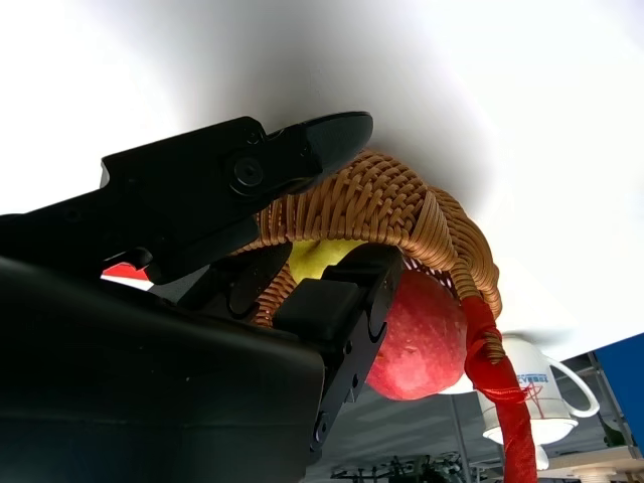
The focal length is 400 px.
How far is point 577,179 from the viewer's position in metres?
0.248

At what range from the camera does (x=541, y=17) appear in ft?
0.544

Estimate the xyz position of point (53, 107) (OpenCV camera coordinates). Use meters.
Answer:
(-0.138, -0.070, 0.200)

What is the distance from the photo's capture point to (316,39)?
0.173 m

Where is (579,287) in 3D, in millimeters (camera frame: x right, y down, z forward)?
(237, 40, 366)

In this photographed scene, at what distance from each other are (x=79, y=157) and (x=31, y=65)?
2.28 inches

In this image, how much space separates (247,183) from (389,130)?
148mm

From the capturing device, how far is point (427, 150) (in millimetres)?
226

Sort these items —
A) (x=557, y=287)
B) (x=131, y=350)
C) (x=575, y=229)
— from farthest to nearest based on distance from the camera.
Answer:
(x=557, y=287), (x=575, y=229), (x=131, y=350)

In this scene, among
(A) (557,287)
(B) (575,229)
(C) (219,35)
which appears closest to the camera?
(C) (219,35)

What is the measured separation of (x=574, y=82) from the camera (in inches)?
7.50

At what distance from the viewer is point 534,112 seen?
205 mm

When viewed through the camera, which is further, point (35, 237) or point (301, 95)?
point (301, 95)

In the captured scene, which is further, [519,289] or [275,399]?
[519,289]

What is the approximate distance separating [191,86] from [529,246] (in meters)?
0.266

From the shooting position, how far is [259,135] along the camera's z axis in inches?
3.50

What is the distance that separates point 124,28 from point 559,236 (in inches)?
12.11

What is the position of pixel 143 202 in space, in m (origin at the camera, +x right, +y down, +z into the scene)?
(-0.033, -0.008, 0.073)

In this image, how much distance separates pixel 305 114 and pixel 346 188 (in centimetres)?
7.4

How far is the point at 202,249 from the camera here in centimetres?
8.0

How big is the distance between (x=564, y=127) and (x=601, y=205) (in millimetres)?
89

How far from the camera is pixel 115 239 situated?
2.73 inches

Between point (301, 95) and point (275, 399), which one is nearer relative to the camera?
point (275, 399)
